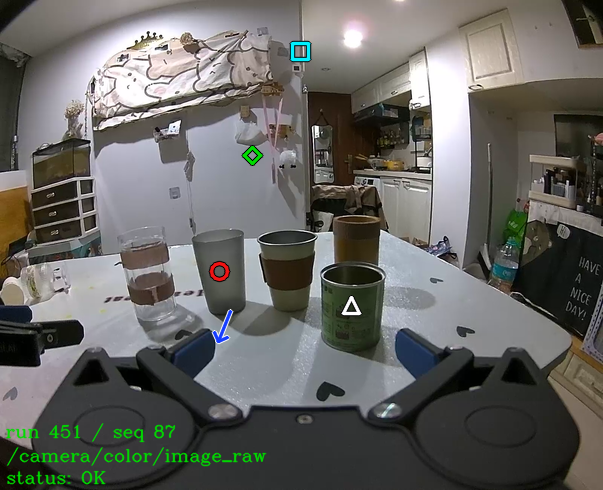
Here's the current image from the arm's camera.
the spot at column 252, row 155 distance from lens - 1277 mm
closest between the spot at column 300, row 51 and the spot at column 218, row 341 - the spot at column 218, row 341
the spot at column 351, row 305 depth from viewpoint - 285 mm
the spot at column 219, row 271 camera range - 368 mm
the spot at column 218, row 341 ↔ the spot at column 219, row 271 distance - 96 mm
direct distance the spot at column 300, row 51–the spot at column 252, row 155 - 626 mm
